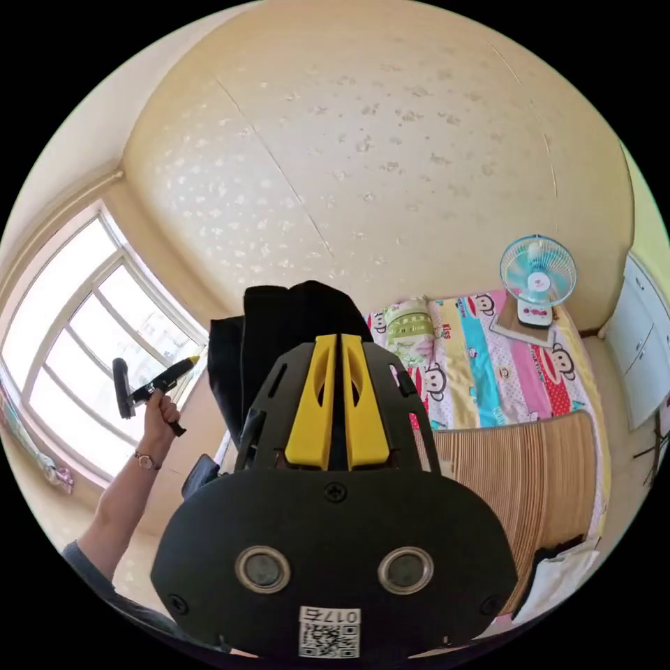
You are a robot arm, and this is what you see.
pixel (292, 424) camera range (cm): 6.9
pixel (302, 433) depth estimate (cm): 6.6
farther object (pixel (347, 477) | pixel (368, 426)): pixel (368, 426)
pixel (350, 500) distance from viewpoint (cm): 4.2
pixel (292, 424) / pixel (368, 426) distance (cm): 2.9
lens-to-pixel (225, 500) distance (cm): 3.9
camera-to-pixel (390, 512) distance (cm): 3.9
